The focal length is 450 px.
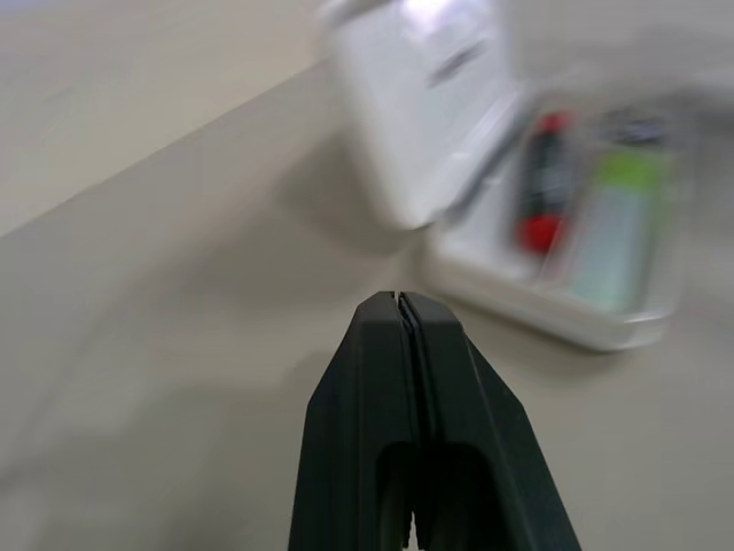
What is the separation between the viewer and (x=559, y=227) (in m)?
0.178

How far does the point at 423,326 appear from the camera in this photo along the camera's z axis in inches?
2.85

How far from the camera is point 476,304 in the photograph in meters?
0.160

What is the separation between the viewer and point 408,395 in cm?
6.5

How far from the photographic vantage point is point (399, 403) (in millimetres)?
62

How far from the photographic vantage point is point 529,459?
0.059 metres

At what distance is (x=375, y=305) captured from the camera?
8.2 centimetres

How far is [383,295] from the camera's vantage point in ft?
0.295
